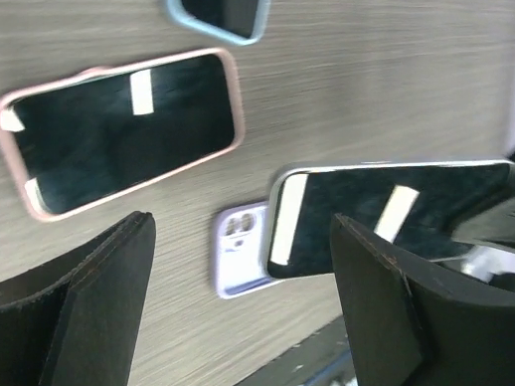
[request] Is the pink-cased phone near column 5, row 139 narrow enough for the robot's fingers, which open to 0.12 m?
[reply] yep
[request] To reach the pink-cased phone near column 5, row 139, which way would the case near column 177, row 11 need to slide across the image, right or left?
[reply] left
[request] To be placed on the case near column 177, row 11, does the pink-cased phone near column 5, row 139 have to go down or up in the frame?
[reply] up
